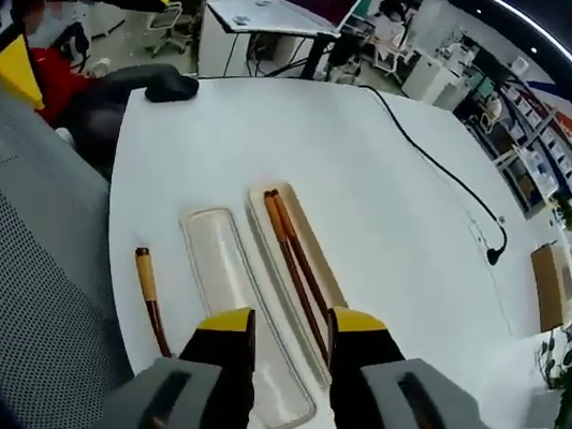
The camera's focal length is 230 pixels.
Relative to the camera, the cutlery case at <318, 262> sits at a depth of twenty-three centimetres.
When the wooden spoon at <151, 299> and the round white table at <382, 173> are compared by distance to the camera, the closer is the wooden spoon.
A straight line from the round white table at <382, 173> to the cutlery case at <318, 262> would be twenty-one centimetres long.
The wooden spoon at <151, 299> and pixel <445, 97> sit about four hundred seventy centimetres from each other.
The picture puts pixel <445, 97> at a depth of two hundred ninety-seven centimetres.
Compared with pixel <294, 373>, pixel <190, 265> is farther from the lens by three centimetres.
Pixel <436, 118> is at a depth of sixty-three centimetres.
